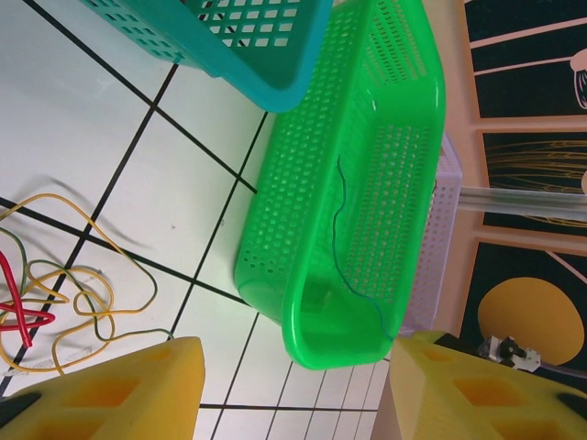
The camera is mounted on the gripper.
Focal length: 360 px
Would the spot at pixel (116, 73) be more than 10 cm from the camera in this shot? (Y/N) Y
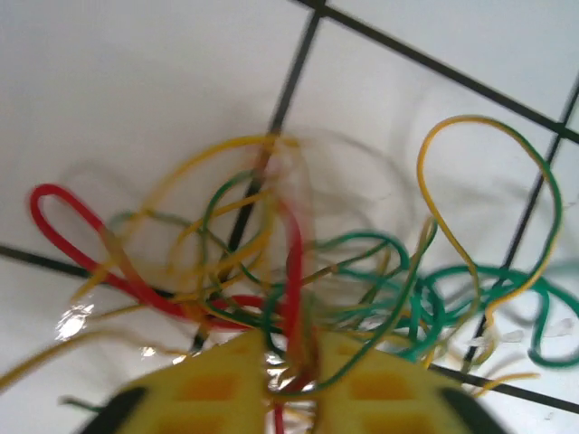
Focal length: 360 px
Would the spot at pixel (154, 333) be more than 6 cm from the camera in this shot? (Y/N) Y
